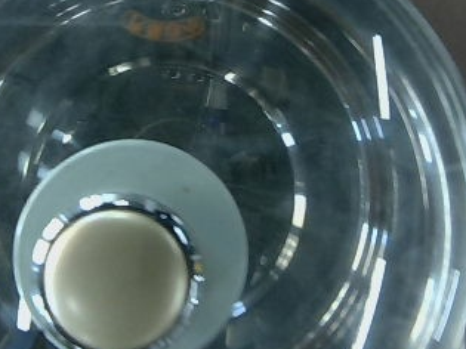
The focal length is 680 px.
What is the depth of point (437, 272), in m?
0.23
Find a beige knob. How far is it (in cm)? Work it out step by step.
Position in the image: (114, 268)
Edges: (45, 281), (188, 281)
Size in the image = 188 − 45 = 143 px
True size ≈ 3.4 cm
Distance = focal length × true size / size in the image = 680 × 3.4 / 143 = 16.2 cm
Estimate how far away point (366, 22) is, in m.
0.23
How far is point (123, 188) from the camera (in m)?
0.17
